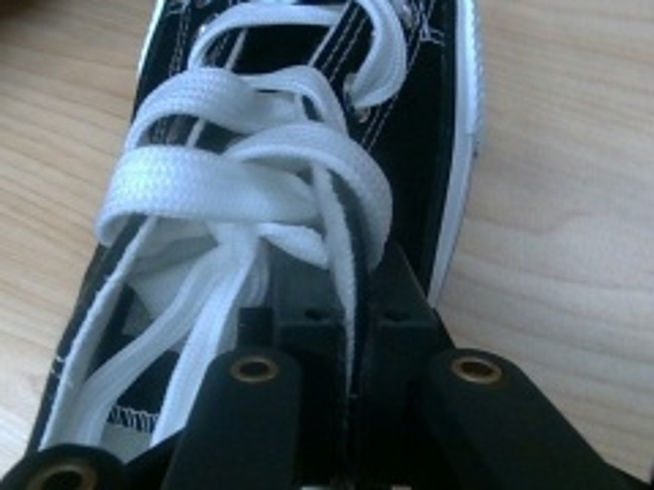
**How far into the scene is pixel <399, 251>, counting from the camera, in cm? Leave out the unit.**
10.3

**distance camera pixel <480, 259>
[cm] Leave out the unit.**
20.8

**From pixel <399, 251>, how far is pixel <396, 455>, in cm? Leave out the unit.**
3.5

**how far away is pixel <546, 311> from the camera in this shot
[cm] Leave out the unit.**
20.3

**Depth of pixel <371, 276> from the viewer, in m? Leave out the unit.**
0.095

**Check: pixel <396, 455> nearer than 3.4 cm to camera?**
no

